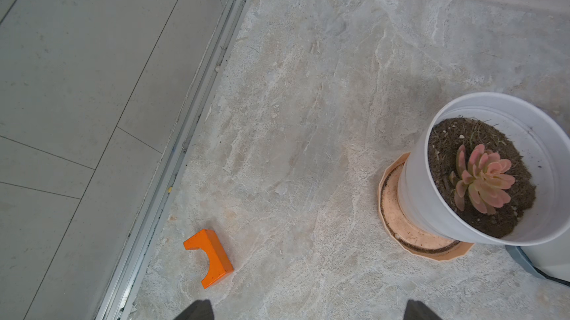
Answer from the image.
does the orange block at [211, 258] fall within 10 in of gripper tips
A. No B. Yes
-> B
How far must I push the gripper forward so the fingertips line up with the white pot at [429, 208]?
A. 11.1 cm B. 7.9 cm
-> A
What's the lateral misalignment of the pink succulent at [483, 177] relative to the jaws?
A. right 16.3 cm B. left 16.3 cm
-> A
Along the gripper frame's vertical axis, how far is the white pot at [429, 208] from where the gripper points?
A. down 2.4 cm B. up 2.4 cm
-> A
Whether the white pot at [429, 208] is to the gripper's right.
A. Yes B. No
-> A
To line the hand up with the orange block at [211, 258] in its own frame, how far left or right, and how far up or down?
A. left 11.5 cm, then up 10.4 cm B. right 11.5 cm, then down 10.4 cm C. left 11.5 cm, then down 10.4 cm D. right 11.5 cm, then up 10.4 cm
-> C
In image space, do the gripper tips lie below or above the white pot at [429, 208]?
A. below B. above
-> A
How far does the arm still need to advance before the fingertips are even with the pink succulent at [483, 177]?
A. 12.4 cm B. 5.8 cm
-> A
